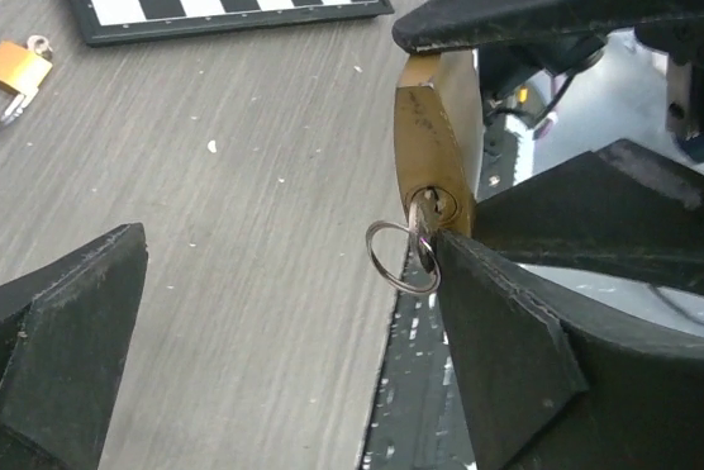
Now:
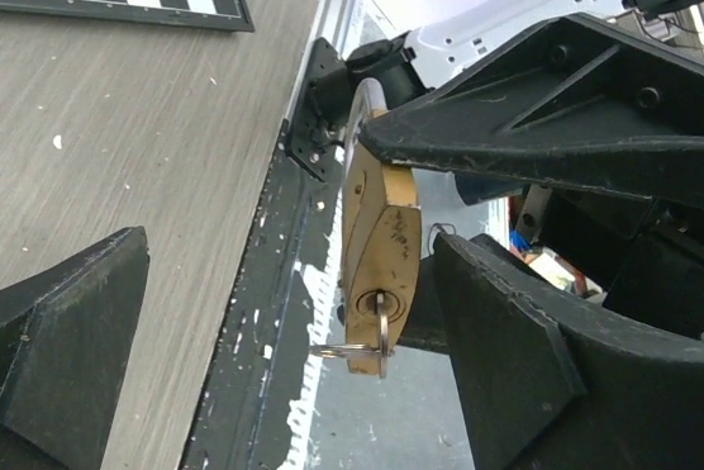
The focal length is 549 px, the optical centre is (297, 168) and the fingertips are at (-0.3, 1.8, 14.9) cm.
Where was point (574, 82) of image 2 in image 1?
out of view
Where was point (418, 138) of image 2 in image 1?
[442, 19]
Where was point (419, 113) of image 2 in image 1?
out of view
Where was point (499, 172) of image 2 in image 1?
[536, 32]
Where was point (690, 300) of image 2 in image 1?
out of view
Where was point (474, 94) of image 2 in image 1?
out of view
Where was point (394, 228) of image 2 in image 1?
[414, 112]
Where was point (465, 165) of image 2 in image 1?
[494, 33]
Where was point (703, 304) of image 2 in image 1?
out of view
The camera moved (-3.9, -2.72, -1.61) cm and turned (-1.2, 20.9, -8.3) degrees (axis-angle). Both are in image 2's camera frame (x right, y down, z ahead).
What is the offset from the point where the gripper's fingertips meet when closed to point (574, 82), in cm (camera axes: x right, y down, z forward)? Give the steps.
In image 1: out of view, so can't triangulate
Depth by eye ≈ 15.4 cm
Right of the camera = (x - centre x) · depth / focal length = (574 - 297) · 15.4 / 549 = 7.8 cm
Down from the camera = (y - centre y) · depth / focal length = (82 - 168) · 15.4 / 549 = -2.4 cm
From the fingertips = (right, down, depth) - fingertips = (7.8, -2.4, 15.4) - (-0.3, 1.8, 14.9) = (8.1, -4.2, 0.5) cm
If I closed now, would that point be between the fingertips? no
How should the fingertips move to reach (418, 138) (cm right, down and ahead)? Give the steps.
In image 1: (442, 19)
Lens distortion: small
Corrected for the turn = (442, 19) rotated by (1.2, -20.9, 8.3) degrees = (259, 19)
Parallax in x = 259 - 418 = -159 px
Pixels from centre = 259 - 297 = -38 px
Depth = (focal length · move right - pixels from centre · move ahead) / parallax = (549 · (-3.9) - (-38) · (-1.61)) / (-159) = (-2141.1 - 61.18) / (-159) = -2202.28 / (-159) = 13.9 cm
Right of the camera = (x - centre x) · depth / focal length = (418 - 297) · 13.9 / 549 = 3.1 cm
Down from the camera = (y - centre y) · depth / focal length = (138 - 168) · 13.9 / 549 = -0.8 cm
From the fingertips = (right, down, depth) - fingertips = (3.1, -0.8, 13.9) - (-0.3, 1.8, 14.9) = (3.4, -2.6, -1.0) cm
If I closed now, would that point be between the fingertips? no
